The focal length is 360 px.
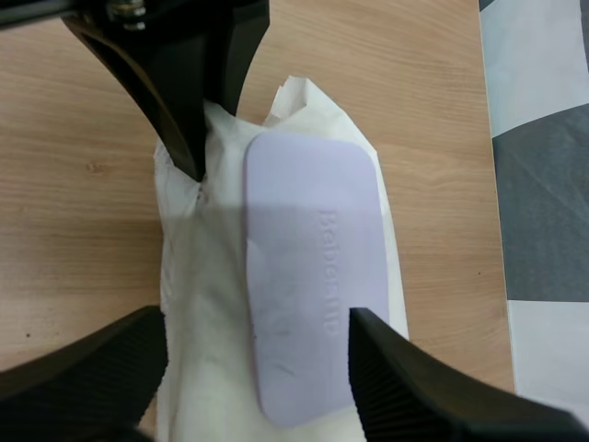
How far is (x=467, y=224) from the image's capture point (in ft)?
1.000

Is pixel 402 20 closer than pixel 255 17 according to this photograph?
No

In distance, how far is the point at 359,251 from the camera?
16.1cm

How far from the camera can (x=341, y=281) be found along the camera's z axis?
15.2 cm

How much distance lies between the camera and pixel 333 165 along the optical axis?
0.515 ft

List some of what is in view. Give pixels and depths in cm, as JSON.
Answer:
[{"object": "shut lid", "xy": [313, 277], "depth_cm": 14.4}]

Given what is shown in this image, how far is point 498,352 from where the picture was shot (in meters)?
0.303

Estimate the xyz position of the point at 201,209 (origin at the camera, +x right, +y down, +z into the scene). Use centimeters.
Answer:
(-3.7, -0.6, 13.8)

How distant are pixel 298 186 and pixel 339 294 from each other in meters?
0.048

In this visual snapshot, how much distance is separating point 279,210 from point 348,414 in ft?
0.294

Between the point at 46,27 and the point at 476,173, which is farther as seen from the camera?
the point at 476,173

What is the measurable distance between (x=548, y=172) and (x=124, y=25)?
33.0 cm

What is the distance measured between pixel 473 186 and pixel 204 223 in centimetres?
26.5

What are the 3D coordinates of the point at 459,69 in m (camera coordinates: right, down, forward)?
(0.150, -0.143, 0.326)

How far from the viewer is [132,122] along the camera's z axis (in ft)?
0.619

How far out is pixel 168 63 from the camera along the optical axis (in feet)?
0.342

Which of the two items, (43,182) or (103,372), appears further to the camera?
(43,182)

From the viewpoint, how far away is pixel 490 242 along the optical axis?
31.6 centimetres
